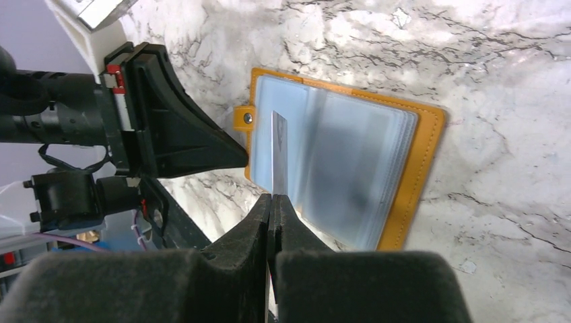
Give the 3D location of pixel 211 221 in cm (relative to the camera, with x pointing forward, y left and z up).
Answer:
(35.3, 9.2, -7.0)

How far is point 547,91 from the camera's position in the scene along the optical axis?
0.123 meters

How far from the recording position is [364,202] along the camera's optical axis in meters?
0.193

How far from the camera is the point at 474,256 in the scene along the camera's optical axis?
0.153 metres

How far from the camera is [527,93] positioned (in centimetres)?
12.8

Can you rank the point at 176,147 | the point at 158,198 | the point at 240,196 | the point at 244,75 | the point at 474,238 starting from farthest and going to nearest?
the point at 158,198 > the point at 240,196 > the point at 244,75 > the point at 176,147 > the point at 474,238

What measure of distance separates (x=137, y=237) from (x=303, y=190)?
0.490 metres

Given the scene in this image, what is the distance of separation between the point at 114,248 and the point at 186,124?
67.1cm

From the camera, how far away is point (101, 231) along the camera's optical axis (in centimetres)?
81.5

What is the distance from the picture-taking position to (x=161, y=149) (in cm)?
24.0

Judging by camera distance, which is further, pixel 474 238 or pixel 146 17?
pixel 146 17

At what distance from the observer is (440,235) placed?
16.4 centimetres

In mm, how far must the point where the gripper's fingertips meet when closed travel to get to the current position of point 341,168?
70

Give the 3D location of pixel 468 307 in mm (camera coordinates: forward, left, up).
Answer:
(158, -100, -79)

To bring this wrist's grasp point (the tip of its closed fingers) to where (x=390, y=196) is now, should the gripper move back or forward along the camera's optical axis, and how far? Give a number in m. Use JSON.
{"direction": "forward", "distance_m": 0.030}

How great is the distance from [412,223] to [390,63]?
95mm

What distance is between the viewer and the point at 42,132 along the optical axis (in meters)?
0.212

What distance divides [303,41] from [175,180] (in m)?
0.284

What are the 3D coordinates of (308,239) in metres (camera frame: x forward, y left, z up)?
(0.086, -0.006, -0.022)

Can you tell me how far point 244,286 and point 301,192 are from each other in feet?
0.604

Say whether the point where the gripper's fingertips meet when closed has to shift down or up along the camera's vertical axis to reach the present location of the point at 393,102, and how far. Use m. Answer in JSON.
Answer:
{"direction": "up", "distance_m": 0.054}

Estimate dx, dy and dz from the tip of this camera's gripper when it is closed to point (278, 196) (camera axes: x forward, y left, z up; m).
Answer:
(-0.013, -0.003, 0.003)

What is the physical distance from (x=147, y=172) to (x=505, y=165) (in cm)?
24.5

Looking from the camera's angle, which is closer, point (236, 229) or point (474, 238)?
point (236, 229)

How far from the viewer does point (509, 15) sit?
0.128 metres

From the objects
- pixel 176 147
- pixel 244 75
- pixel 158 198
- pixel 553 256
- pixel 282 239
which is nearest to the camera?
pixel 282 239

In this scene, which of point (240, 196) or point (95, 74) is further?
point (240, 196)
